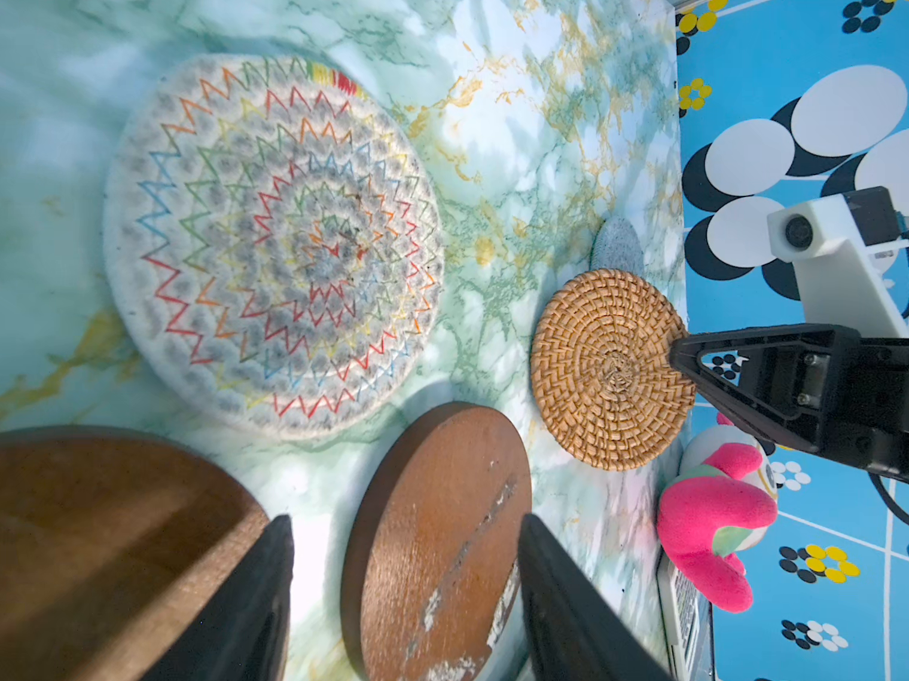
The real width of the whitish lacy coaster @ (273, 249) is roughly 104 mm.
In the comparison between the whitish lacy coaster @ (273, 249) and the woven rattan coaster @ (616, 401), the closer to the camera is the whitish lacy coaster.
